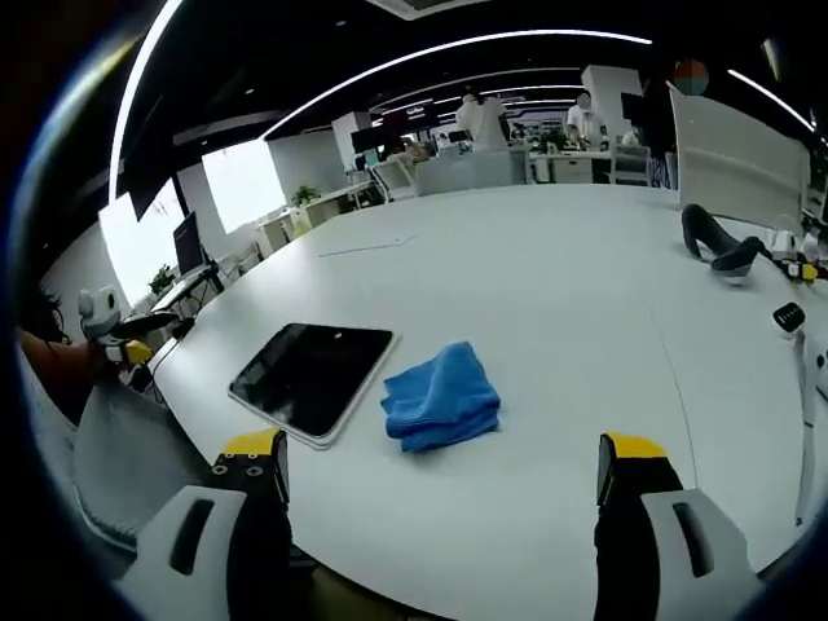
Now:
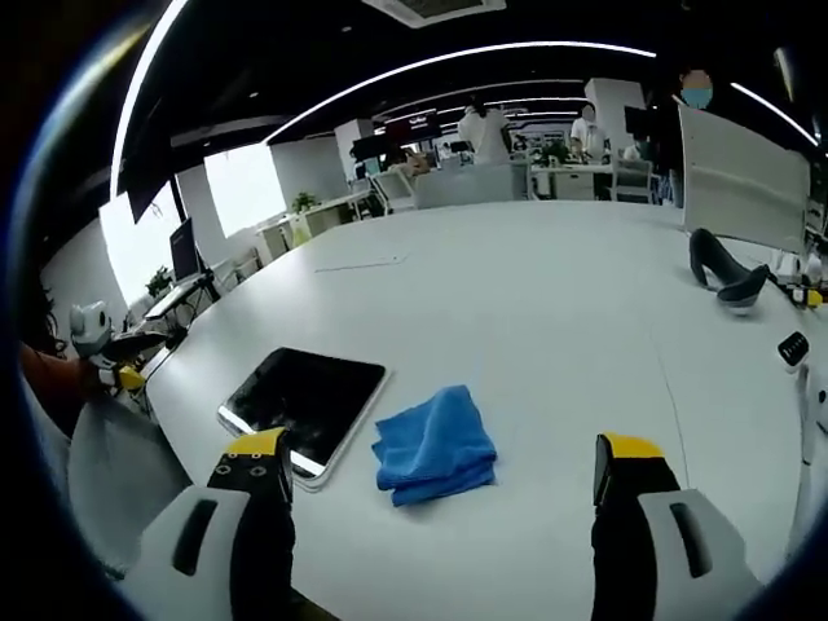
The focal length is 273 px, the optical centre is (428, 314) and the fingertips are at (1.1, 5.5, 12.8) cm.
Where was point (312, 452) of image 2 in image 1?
[321, 413]
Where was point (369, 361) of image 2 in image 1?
[376, 328]
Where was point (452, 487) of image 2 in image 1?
[458, 433]
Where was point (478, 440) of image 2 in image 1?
[482, 389]
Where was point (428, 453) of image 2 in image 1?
[435, 399]
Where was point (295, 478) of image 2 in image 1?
[305, 439]
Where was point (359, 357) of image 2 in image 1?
[366, 325]
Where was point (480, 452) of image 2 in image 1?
[484, 399]
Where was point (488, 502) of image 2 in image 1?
[494, 453]
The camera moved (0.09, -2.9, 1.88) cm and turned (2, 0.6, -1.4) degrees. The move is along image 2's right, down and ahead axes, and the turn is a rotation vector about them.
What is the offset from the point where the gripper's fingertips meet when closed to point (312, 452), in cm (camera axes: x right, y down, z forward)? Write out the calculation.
In image 1: (321, 413)
Lens distortion: too large to triangulate
Estimated depth: about 21.9 cm
Right of the camera: about -11.2 cm
Down from the camera: about 13.2 cm
Offset = (right, down, depth) - fingertips = (-11.2, 13.2, 21.9) - (1.1, 5.5, 12.8) = (-12.3, 7.7, 9.1) cm
Between the fingers? no
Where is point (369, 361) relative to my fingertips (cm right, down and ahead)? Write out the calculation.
In image 1: (376, 328)
Lens distortion: small
Without the rotation = (376, 328) rotated by (-2, -0.6, 1.4) degrees = (372, 336)
Disparity in y = 336 - 361 = -25 px
Pixels from centre = 336 - 314 = 22 px
Depth = (focal length * move down - pixels from centre * move ahead) / disparity = (273 * (-2.9) - 22 * 1.88) / (-25) = (-791.7 - 41.36) / (-25) = -833.06 / (-25) = 33.3 cm
Right of the camera: about -7.5 cm
Down from the camera: about 6.0 cm
Offset = (right, down, depth) - fingertips = (-7.5, 6.0, 33.3) - (1.1, 5.5, 12.8) = (-8.6, 0.5, 20.5) cm
Between the fingers? no
